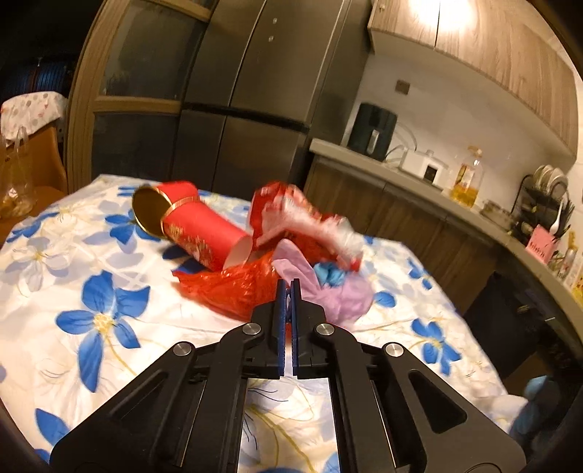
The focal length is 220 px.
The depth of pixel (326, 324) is 82 millimetres.
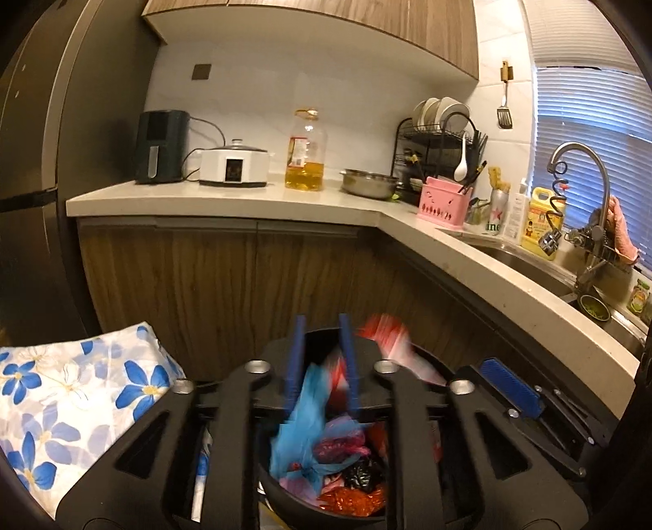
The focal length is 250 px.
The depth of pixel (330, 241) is 716 millimetres.
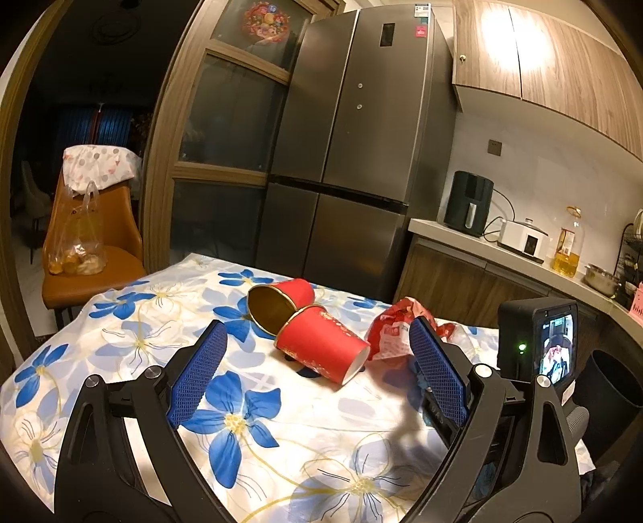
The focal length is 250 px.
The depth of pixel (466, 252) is 785 millimetres.
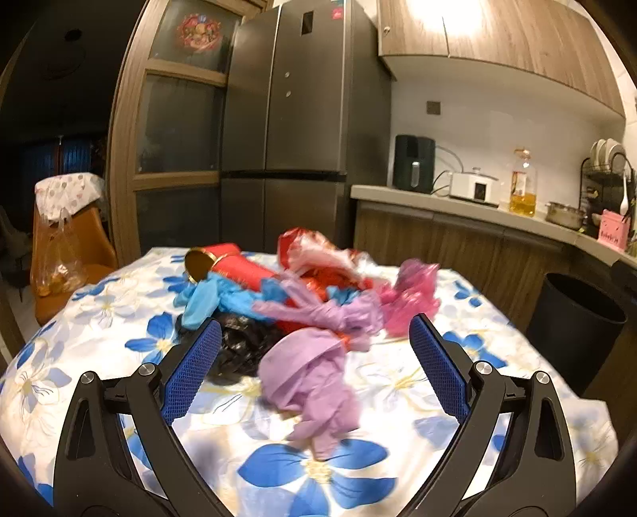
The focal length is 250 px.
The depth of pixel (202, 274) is 351 millimetres.
